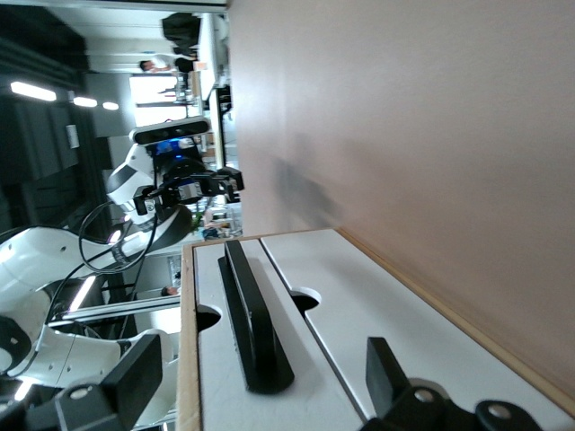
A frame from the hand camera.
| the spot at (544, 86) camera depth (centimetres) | 18.2 |
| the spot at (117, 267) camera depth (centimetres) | 62.0 |
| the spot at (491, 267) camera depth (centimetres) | 22.9 |
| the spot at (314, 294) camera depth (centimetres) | 28.4 |
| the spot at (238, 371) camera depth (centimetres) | 19.6 |
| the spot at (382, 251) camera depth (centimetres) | 37.1 |
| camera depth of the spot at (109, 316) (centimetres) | 147.0 |
